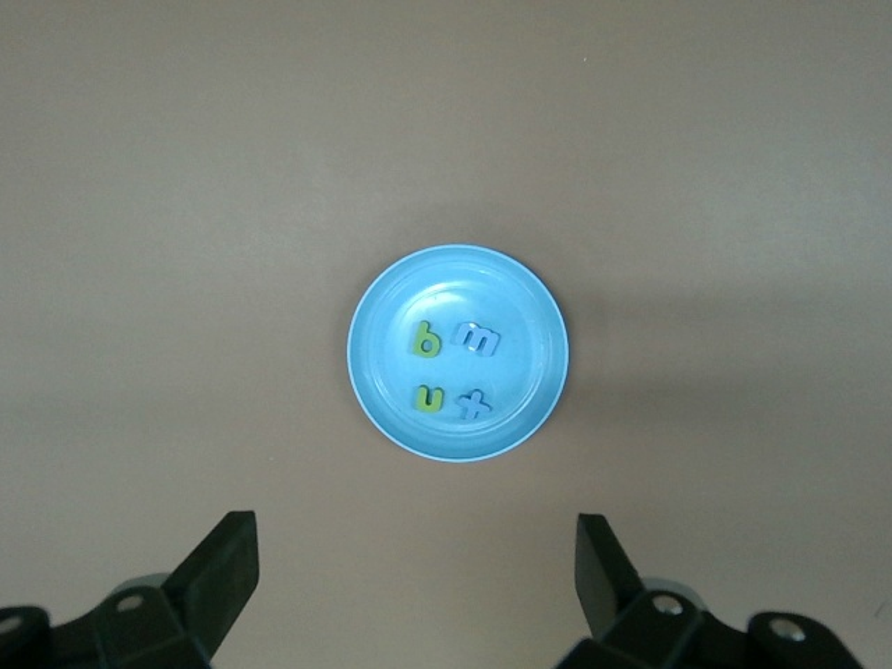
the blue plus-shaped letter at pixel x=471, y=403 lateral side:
Right.
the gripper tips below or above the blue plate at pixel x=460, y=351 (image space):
Below.
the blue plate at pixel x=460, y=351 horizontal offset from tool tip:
1.9 cm to the right.
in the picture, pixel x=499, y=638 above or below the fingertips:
Below.
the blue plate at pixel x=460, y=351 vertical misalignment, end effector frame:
2.1 cm up.
